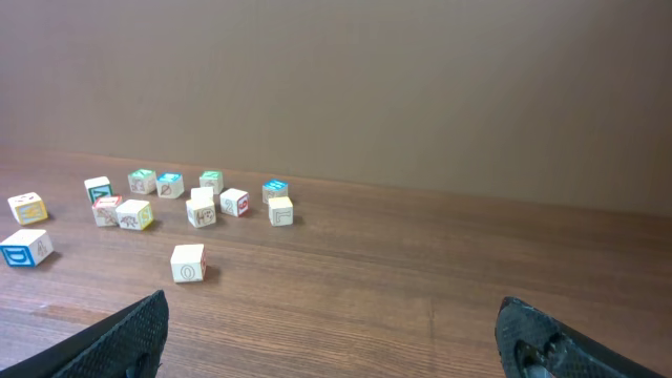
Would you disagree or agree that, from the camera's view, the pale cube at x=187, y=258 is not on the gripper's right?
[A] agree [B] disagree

[A]

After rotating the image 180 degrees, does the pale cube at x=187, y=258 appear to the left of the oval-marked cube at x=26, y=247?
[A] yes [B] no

[A]

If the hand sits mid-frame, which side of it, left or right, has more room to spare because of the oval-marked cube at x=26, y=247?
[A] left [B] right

[B]

